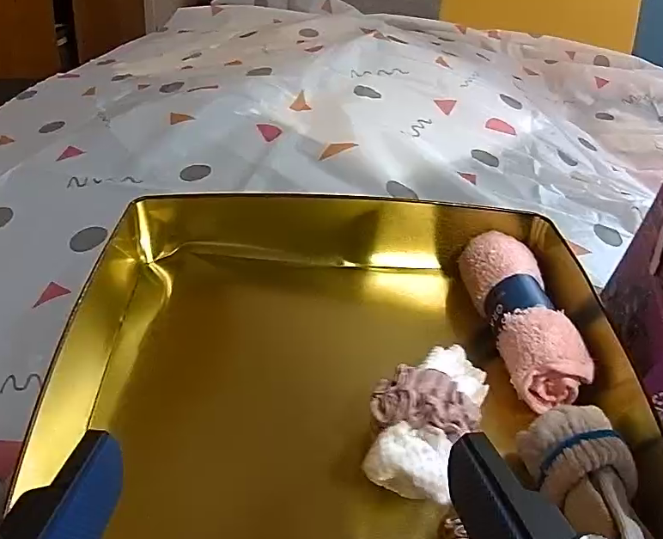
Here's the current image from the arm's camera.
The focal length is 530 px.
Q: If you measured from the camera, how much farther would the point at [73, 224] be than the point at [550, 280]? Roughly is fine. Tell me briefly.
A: Roughly 5 cm.
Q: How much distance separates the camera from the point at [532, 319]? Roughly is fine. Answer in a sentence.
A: I'd say 27 cm.
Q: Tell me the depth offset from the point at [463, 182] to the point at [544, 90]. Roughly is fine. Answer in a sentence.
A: The point at [544, 90] is 32 cm farther back.
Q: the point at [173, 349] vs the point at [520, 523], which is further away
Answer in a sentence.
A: The point at [173, 349] is deeper.
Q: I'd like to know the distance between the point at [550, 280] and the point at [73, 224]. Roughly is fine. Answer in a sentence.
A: That's roughly 35 cm.
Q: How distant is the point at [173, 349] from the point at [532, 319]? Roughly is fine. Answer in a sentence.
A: My estimate is 20 cm.
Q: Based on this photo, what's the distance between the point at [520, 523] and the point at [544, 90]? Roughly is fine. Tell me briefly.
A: Somewhere around 83 cm.
